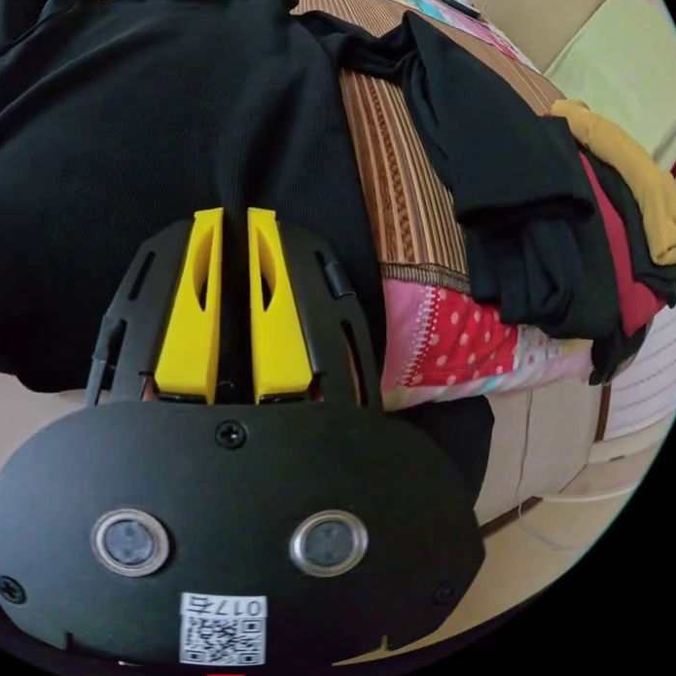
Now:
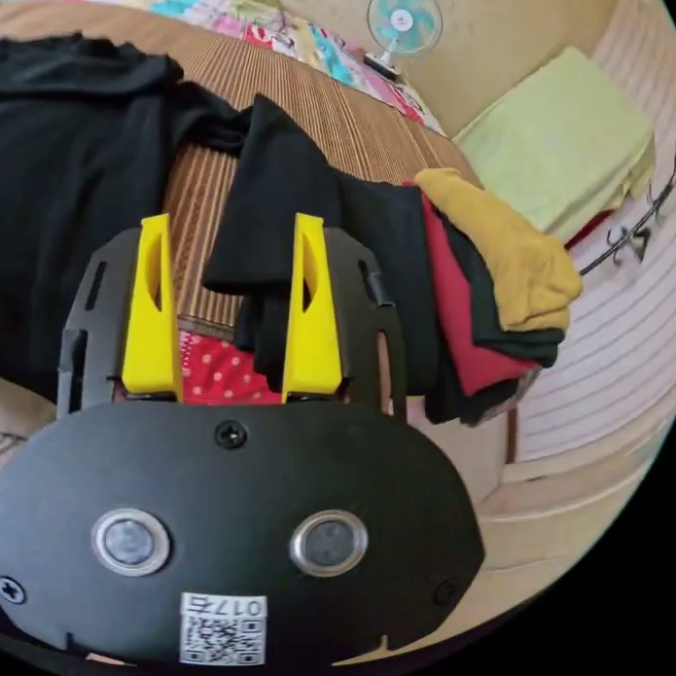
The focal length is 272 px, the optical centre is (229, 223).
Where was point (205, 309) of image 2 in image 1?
[441, 255]
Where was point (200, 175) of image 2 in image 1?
[372, 101]
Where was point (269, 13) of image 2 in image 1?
out of view
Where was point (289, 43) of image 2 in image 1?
out of view
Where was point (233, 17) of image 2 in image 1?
out of view
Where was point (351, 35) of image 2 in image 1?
out of view
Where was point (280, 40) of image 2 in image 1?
out of view
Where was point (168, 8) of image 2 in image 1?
out of view
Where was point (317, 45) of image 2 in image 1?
out of view
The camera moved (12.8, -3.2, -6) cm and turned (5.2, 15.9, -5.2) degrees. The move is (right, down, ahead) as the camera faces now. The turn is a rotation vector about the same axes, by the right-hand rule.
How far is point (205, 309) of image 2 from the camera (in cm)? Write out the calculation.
In image 1: (441, 255)
Lens distortion: too large to triangulate
Estimated depth ≈ 26.1 cm
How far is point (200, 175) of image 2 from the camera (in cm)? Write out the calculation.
In image 1: (372, 101)
Lens distortion: too large to triangulate
Estimated depth ≈ 36.4 cm
